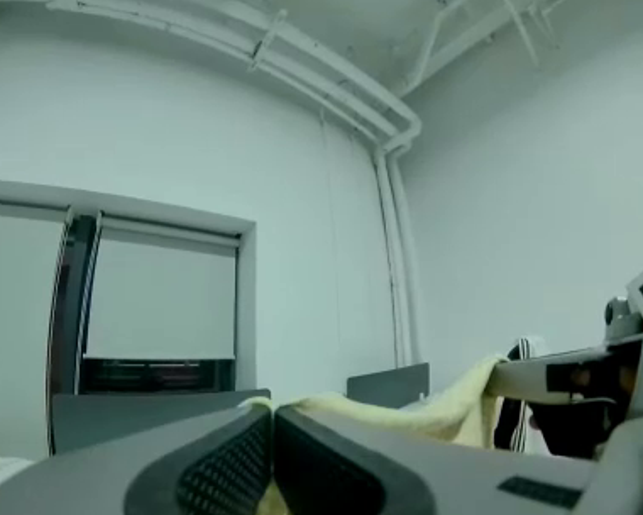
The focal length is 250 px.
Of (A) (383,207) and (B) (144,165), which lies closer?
(B) (144,165)

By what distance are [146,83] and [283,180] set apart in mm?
928

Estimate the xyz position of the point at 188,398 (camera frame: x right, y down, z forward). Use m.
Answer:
(-0.449, 0.494, 0.728)

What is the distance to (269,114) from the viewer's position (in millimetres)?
1513

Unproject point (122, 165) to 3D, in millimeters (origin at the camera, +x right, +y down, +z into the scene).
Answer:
(-824, -419, 863)

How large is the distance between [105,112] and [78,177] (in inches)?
15.02

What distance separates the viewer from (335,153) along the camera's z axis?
1.818m

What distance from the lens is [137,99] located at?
0.975 m

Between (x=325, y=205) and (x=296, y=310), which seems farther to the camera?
(x=325, y=205)

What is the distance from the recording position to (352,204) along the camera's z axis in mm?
1763

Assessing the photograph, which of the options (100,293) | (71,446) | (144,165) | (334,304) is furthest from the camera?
(334,304)

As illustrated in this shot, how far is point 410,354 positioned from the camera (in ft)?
5.492

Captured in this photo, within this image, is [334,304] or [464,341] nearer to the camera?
[334,304]

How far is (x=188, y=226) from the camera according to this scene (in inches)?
44.43

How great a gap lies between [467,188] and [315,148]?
3.697 ft

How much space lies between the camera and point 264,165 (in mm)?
1359

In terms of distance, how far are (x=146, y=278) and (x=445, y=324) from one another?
186.7 cm

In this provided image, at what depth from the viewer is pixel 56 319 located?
0.676m

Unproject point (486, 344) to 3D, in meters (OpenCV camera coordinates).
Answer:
(1.089, 0.537, 1.513)

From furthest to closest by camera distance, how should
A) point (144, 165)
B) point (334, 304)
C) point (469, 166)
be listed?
point (469, 166)
point (334, 304)
point (144, 165)

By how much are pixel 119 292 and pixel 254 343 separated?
25.25 inches

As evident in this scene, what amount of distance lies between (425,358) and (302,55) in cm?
233.8

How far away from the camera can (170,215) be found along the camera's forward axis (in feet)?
3.356
